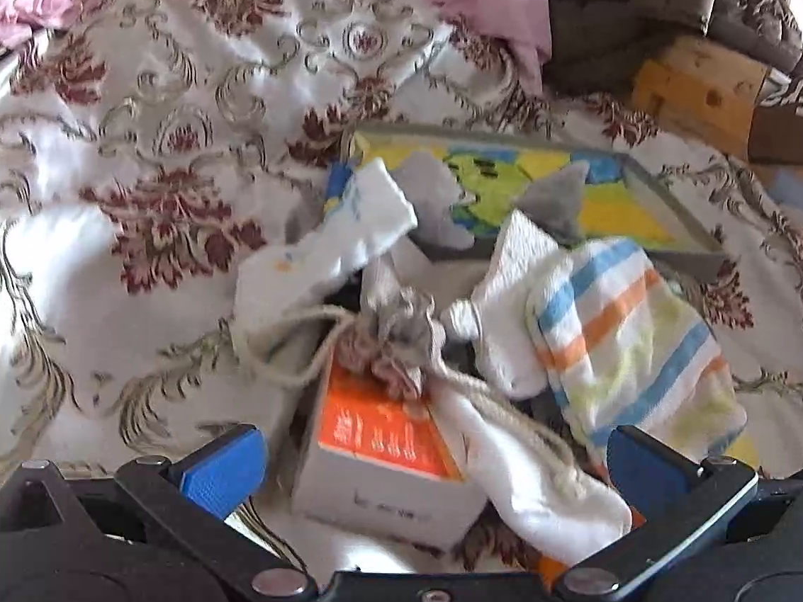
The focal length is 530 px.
If the image were rotated by two quarter turns, would the striped cloth at (625,352) sit on the right or left?
left
Laying a cloth over one half of the frame, left or right, which half leaves the striped cloth at (625,352) covered?
right
